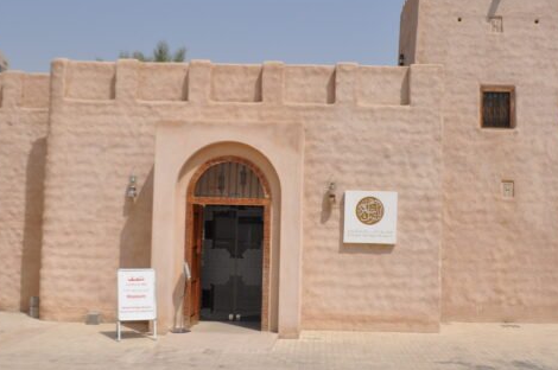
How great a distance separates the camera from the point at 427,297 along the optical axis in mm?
13639

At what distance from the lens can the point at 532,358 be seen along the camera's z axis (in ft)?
37.6

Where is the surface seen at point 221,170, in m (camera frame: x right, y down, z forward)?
(-1.17, -0.31, 14.11)

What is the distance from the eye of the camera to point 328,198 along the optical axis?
13.9 meters

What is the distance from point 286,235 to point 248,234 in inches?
90.7

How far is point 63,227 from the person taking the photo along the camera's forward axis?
1438 centimetres

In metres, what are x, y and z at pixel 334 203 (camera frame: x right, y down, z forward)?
(1.13, 0.37, 13.90)

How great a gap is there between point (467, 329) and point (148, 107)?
324 inches

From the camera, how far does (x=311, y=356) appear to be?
37.4ft

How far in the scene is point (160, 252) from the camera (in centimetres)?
1352

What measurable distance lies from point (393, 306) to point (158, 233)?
193 inches

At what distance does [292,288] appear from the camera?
43.5 feet

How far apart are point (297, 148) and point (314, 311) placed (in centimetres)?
331

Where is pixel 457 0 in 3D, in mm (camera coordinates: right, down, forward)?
(4227, -4369, 15903)

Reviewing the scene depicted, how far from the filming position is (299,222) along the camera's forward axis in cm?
1335

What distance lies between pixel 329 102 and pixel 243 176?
2.38m

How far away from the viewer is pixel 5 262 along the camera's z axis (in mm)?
15401

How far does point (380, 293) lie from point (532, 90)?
6.16 metres
